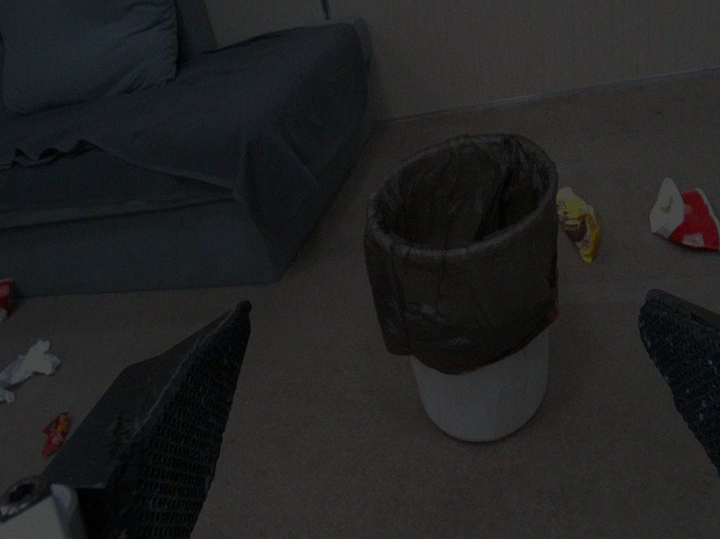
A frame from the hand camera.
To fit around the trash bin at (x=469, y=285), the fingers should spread 23 cm.
